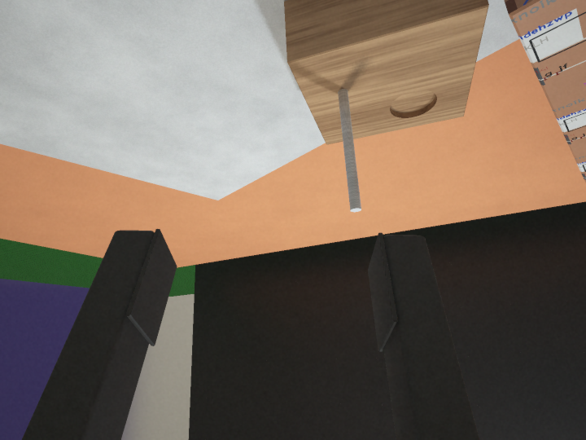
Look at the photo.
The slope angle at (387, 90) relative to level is 0°.
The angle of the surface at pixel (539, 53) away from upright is 90°.
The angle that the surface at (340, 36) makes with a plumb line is 0°.
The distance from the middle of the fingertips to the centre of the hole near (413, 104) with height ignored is 9 cm.
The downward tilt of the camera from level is 18°.
